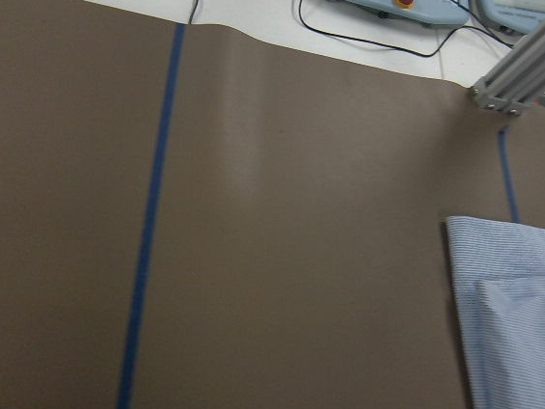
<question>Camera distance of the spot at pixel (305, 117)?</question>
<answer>The depth of the spot at pixel (305, 117) is 0.493 meters.</answer>
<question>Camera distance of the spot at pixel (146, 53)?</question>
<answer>The depth of the spot at pixel (146, 53) is 0.474 meters.</answer>
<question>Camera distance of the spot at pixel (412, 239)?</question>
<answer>The depth of the spot at pixel (412, 239) is 0.465 meters.</answer>
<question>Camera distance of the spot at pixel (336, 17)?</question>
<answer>The depth of the spot at pixel (336, 17) is 0.710 meters.</answer>
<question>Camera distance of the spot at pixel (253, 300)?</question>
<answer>The depth of the spot at pixel (253, 300) is 0.402 meters.</answer>
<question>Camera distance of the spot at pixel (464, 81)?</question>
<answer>The depth of the spot at pixel (464, 81) is 0.724 meters.</answer>
